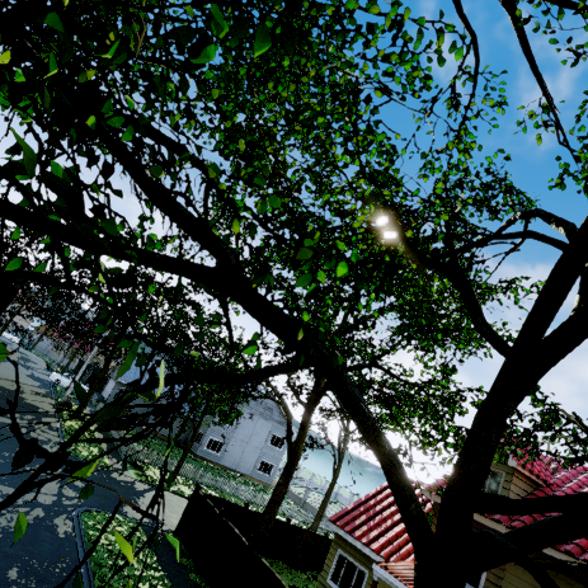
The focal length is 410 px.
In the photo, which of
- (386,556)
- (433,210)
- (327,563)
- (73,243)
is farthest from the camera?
(327,563)

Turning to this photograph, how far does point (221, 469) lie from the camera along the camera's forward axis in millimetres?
42706

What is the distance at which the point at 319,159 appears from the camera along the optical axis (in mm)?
7752

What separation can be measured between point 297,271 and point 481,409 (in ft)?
29.8

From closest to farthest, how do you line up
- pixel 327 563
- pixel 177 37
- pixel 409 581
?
pixel 177 37
pixel 409 581
pixel 327 563

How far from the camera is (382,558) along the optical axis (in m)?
16.6

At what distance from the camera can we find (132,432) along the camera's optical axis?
126ft

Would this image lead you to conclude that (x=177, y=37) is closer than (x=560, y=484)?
Yes

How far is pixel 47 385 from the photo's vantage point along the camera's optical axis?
43813mm

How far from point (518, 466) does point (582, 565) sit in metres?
11.8

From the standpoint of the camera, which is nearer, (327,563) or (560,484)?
(560,484)

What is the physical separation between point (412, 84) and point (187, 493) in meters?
27.1

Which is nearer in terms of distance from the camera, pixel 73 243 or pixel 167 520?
pixel 73 243

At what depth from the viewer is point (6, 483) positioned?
15.5 meters

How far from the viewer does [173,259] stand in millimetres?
3278

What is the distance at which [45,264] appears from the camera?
416cm

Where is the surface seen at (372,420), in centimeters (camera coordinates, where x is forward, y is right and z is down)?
(462, 88, 144)

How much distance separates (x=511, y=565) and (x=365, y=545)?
20.8ft

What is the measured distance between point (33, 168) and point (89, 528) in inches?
711

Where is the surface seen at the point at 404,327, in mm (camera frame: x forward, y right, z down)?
(10140, 2726, 825)

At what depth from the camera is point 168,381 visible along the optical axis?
3247 mm

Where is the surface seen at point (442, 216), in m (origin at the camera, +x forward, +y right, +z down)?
(7.06, 2.55, -1.33)

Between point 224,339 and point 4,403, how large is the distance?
15771mm
